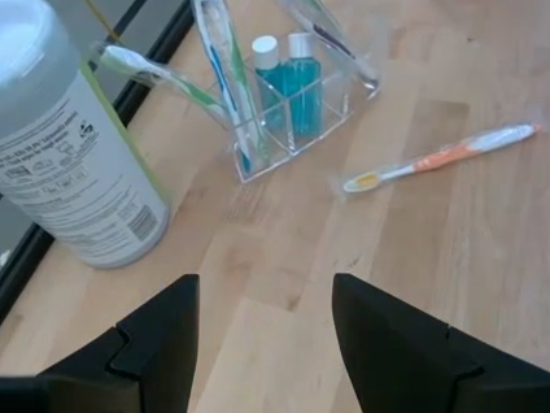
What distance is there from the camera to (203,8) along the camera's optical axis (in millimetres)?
355

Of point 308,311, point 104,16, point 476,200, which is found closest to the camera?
point 308,311

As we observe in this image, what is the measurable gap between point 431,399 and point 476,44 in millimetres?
488

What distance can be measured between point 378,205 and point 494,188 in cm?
9.7

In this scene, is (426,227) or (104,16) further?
(104,16)

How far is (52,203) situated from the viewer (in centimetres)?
28.9

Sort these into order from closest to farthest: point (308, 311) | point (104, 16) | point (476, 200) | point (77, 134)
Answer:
1. point (77, 134)
2. point (308, 311)
3. point (476, 200)
4. point (104, 16)

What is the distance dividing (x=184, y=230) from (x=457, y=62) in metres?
0.330

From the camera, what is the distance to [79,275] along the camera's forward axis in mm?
378

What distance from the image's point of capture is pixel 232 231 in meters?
0.386

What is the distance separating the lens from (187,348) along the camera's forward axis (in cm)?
8.5

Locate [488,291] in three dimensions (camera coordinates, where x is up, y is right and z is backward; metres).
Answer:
(-0.064, 0.159, -0.335)

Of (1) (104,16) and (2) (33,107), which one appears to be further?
(1) (104,16)

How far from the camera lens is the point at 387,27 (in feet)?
1.651

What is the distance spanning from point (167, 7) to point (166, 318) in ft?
7.570

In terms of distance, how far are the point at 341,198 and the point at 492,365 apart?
0.330 metres

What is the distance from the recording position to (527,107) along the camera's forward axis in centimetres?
42.1

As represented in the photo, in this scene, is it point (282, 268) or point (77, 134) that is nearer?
point (77, 134)

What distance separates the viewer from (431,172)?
39.6 centimetres

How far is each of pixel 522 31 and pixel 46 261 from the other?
0.543m

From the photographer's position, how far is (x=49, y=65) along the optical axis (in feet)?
0.766

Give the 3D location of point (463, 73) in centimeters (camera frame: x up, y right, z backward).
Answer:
(13.5, 19.0, -45.3)

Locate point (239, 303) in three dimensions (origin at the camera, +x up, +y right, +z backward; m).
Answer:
(-0.081, -0.031, -0.349)
